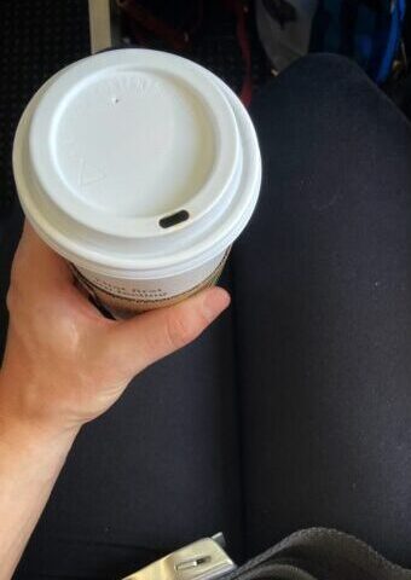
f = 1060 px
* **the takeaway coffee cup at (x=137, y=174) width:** 0.09 m
